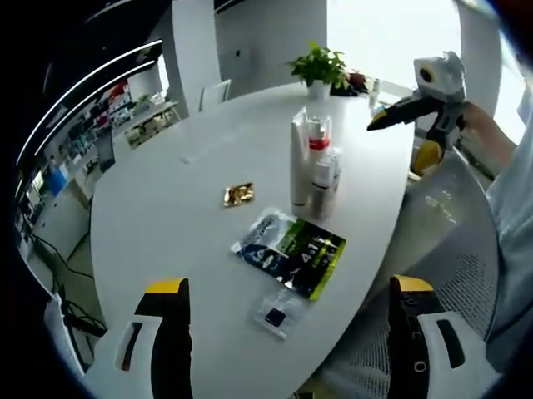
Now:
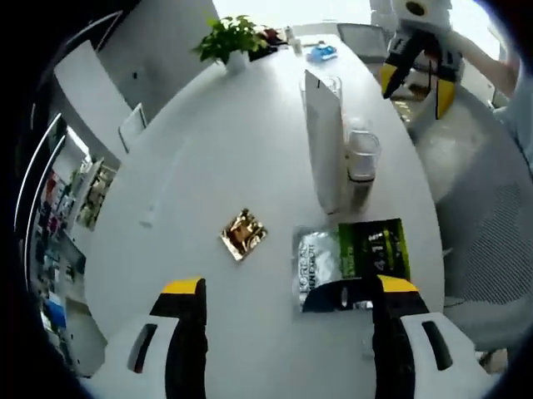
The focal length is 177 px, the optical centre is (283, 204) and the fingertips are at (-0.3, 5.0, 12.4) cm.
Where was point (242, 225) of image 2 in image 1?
[242, 190]
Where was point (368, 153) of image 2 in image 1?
[326, 164]
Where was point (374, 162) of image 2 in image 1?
[330, 173]
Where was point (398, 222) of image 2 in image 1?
[342, 241]
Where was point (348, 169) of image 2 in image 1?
[311, 174]
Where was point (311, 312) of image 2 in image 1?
[241, 257]
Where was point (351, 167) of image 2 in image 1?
[313, 173]
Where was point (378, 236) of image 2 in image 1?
[319, 240]
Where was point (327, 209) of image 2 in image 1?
[291, 201]
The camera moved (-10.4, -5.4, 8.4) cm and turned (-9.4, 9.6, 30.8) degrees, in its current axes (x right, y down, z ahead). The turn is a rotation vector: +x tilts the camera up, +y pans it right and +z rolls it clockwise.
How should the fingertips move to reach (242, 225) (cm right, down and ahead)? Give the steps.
In image 1: (242, 190)
Lens distortion: small
Without the rotation = (242, 190) rotated by (9.4, -9.6, -30.8) degrees = (200, 193)
Shift in x = 200 − 242 = -42 px
Pixels from centre = 200 − 283 = -83 px
Depth = (focal length × move right − pixels from centre × move ahead) ÷ shift = (177 × (-10.4) − (-83) × 8.4) ÷ (-42) = (-1840.8 − (-697.2)) ÷ (-42) = -1143.6 ÷ (-42) = 27.2 cm
Right of the camera ≈ -6.5 cm
Down from the camera ≈ 3.3 cm
Offset = (right, down, depth) − fingertips = (-6.5, 3.3, 27.2) − (-0.3, 5.0, 12.4) = (-6.2, -1.7, 14.8) cm
Between the fingers? no
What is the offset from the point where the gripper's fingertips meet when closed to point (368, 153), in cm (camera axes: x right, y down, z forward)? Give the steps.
In image 1: (326, 164)
Lens distortion: too large to triangulate
Estimated depth ≈ 13.8 cm
Right of the camera ≈ 7.4 cm
Down from the camera ≈ -4.5 cm
Offset = (right, down, depth) − fingertips = (7.4, -4.5, 13.8) − (-0.3, 5.0, 12.4) = (7.7, -9.5, 1.4) cm
Between the fingers? no
